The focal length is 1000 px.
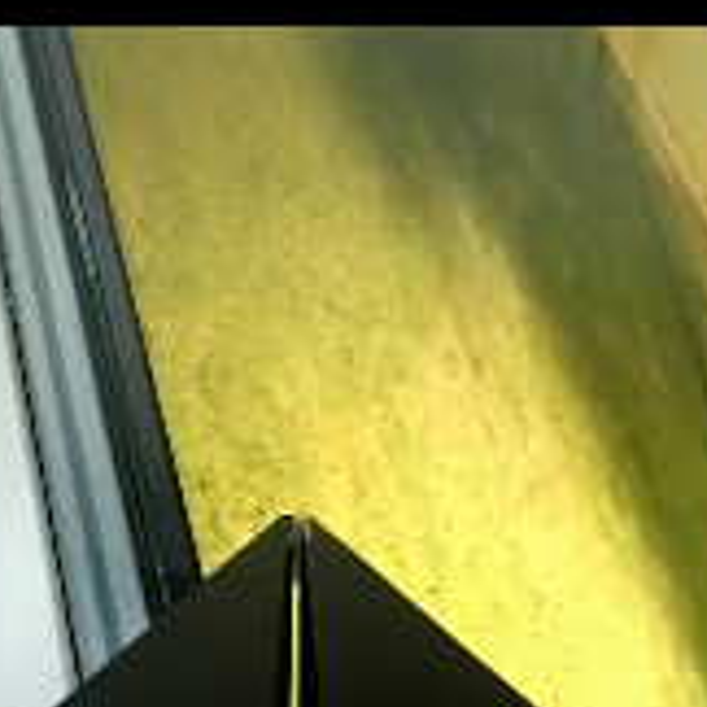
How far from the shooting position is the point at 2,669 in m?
0.465

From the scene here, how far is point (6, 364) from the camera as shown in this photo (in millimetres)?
548

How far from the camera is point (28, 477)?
20.24 inches

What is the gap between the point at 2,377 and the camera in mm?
544

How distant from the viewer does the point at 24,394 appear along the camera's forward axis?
1.771 ft

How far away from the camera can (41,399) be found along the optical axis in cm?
53.6

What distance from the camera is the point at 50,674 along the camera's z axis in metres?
0.463

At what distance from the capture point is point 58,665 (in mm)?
461
